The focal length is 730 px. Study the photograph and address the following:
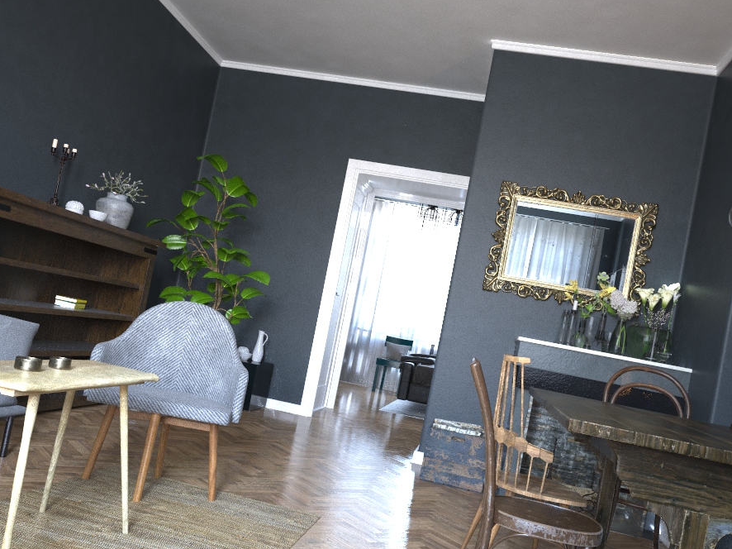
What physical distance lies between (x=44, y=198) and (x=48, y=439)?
5.44 ft

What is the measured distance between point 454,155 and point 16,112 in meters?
3.50

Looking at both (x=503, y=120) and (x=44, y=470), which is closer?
(x=44, y=470)

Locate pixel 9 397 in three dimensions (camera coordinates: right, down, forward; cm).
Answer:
(-151, 52, 308)

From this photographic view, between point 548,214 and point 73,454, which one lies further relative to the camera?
point 548,214

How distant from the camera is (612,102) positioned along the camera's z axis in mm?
5059

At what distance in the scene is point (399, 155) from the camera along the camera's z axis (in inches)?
253

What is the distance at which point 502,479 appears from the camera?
2.78 metres

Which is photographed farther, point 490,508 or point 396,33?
point 396,33

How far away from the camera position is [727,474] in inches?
72.9

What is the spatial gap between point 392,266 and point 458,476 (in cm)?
666

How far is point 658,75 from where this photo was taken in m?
5.03

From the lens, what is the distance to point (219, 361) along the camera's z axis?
3.24m

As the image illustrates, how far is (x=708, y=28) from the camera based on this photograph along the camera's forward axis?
4.46 m

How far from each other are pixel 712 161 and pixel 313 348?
3.41 meters

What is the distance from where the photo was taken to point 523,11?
15.4 ft

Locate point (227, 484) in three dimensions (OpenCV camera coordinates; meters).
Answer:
(-0.65, 0.99, 3.40)

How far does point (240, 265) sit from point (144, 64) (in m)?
1.91

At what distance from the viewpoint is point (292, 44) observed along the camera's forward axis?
6.03 m

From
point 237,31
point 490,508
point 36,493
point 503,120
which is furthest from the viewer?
point 237,31

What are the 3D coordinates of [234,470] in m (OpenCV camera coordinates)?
(-0.68, 1.00, 3.73)

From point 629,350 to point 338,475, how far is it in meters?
2.03

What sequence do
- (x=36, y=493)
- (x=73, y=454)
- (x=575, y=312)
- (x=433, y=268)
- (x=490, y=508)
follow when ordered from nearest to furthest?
1. (x=490, y=508)
2. (x=36, y=493)
3. (x=73, y=454)
4. (x=575, y=312)
5. (x=433, y=268)
